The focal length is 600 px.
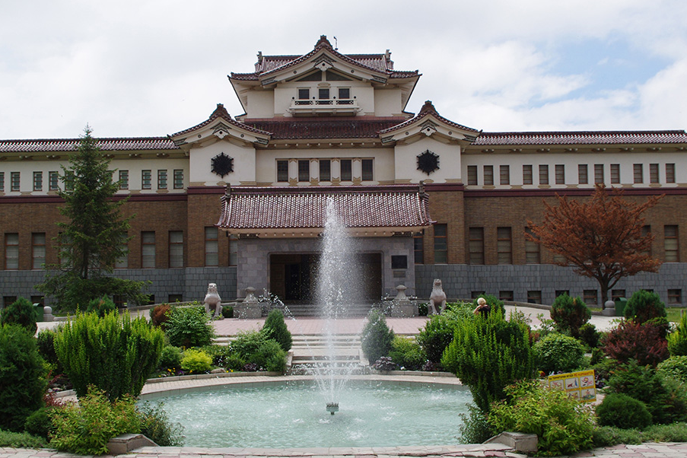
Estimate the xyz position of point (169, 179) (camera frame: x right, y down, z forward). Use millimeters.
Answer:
(-9742, -2745, 33272)

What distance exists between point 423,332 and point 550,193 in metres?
20.6

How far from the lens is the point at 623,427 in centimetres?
825

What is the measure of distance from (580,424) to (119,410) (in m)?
5.83

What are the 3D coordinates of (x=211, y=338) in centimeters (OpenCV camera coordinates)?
(-370, 307, 1674)

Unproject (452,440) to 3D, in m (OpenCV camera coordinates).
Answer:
(1.56, 3.04, 8.59)

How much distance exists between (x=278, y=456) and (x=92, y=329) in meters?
3.30

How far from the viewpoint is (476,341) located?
8.31 m

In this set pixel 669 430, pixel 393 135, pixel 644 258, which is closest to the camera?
pixel 669 430

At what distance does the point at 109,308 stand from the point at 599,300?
2539 cm

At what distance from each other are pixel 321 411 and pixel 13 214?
94.9 feet

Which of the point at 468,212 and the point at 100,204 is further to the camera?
the point at 468,212

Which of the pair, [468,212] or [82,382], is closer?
[82,382]

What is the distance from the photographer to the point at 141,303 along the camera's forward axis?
2909 centimetres

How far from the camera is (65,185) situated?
29931mm

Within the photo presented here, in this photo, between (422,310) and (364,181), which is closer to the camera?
(422,310)

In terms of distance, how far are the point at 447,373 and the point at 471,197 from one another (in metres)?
20.4

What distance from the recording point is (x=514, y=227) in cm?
3304

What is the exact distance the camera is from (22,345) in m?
8.36

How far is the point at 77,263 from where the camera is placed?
26945mm

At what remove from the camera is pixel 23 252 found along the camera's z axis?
1284 inches

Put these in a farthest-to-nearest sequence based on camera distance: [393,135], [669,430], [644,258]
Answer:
[393,135] > [644,258] > [669,430]

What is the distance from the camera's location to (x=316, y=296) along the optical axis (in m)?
29.7
